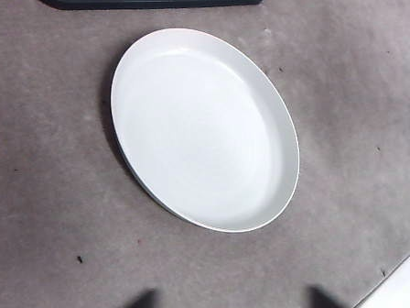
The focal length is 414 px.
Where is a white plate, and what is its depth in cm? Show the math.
Pixel: (204, 129)
Edges: (125, 52), (283, 210)
Span in pixels = sqrt((283 - 125)**2 + (210 - 52)**2) = 223 px
True span ~ 18.6 cm
Depth = focal length * true span / span in pixels = 414 * 18.6 / 223 = 34.5 cm
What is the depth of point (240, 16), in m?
0.447
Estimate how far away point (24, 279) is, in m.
0.252
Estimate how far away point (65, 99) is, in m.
0.303
